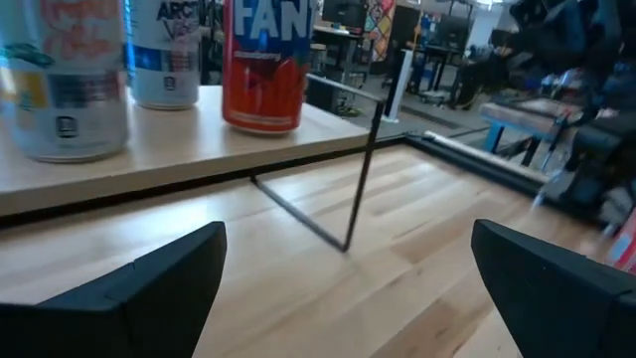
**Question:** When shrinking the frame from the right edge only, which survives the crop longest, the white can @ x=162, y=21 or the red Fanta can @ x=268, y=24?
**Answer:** the white can

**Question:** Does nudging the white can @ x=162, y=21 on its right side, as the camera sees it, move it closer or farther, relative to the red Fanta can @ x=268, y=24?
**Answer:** farther

